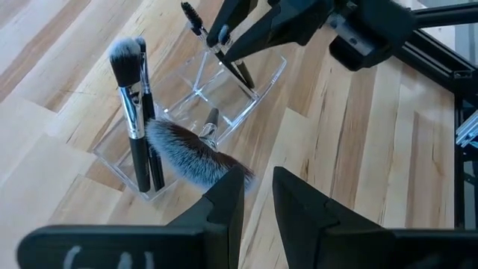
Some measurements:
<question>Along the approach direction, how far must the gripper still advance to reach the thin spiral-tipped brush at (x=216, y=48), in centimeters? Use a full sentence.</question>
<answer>Depth-wise, along the approach, the thin spiral-tipped brush at (x=216, y=48) lies in front of the fingers by 10.3 centimetres.</answer>
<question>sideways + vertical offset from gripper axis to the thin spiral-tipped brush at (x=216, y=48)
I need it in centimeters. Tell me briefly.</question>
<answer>Shift 2.9 centimetres to the left and 5.5 centimetres up.</answer>
